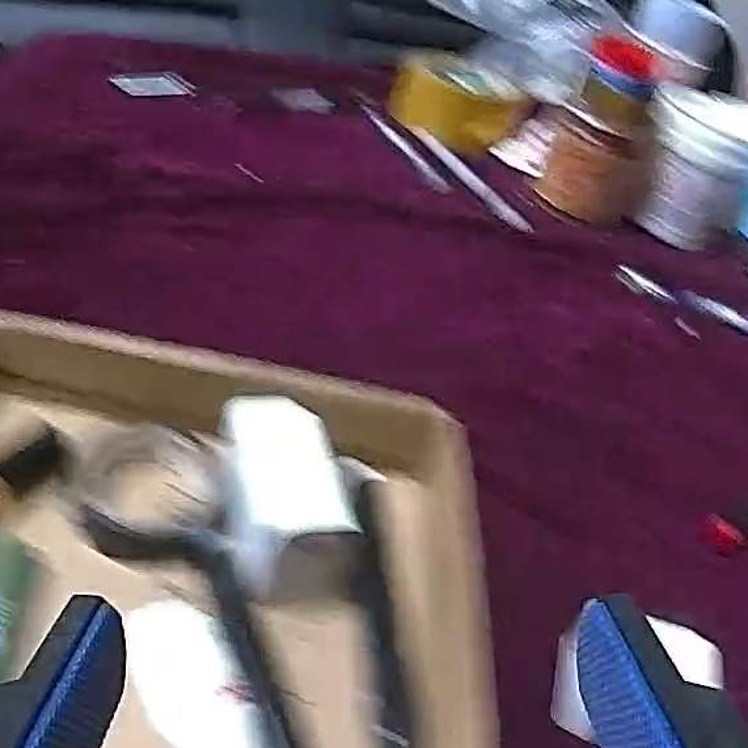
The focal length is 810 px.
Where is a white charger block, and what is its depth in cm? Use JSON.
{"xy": [291, 514], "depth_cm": 25.4}
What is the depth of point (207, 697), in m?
0.233
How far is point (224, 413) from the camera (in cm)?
32.1
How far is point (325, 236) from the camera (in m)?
0.477
